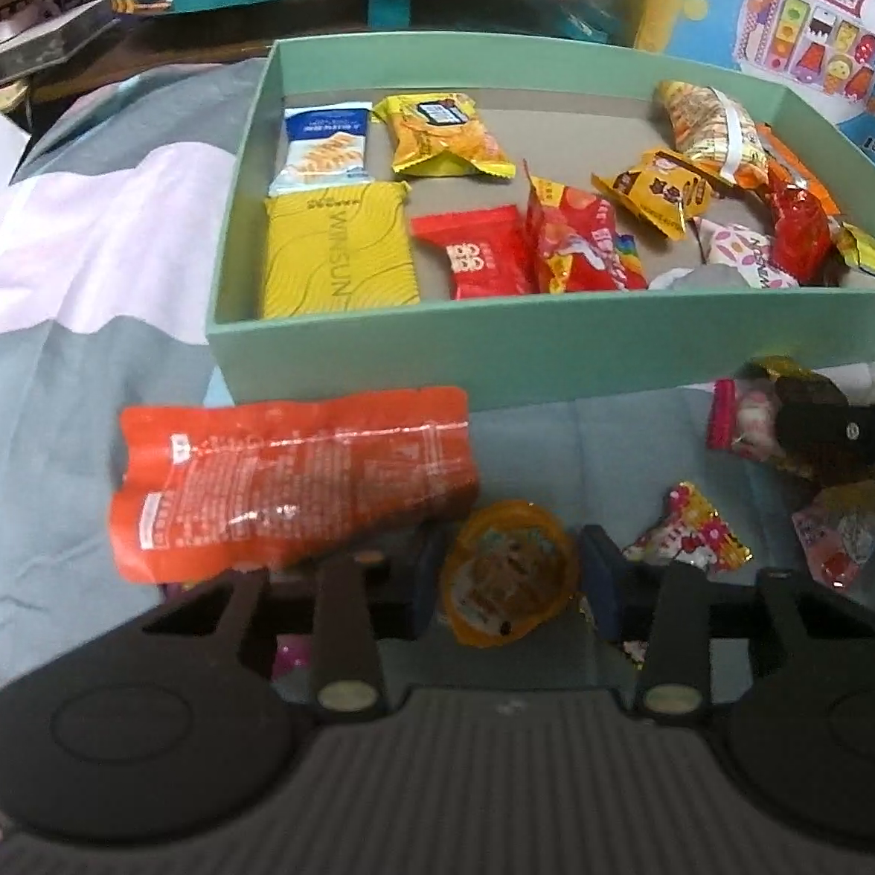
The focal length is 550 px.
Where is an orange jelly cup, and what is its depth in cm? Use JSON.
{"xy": [509, 571], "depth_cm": 14.9}
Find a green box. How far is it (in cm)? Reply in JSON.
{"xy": [578, 358], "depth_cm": 18.7}
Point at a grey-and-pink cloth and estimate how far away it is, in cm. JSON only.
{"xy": [42, 313], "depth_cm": 18.9}
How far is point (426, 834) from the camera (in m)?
0.04
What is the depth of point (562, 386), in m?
0.20
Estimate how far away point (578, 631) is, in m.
0.16
